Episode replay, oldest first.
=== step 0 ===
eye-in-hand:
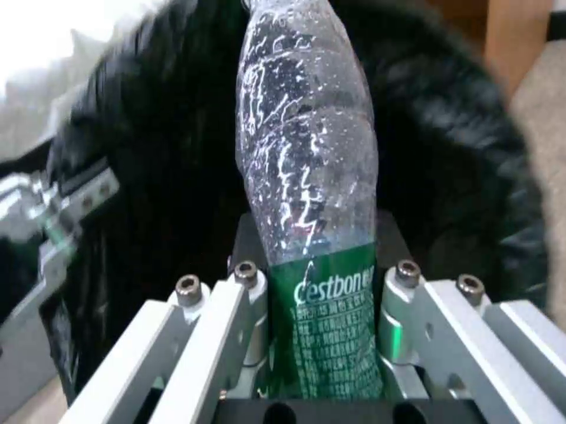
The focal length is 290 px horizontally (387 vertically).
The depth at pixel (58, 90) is 45.3 centimetres.
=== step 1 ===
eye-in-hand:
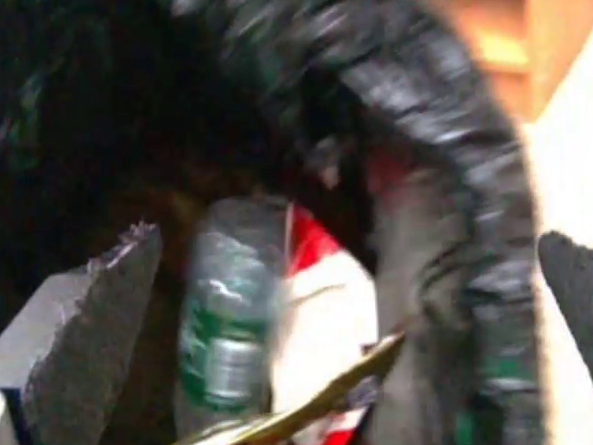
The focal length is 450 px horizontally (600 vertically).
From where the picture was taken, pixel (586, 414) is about 36.1 centimetres away.
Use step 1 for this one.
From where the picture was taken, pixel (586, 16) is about 66.7 centimetres away.
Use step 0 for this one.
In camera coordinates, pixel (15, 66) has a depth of 40.7 centimetres.
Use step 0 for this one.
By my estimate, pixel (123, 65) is 16.5 centimetres from the camera.
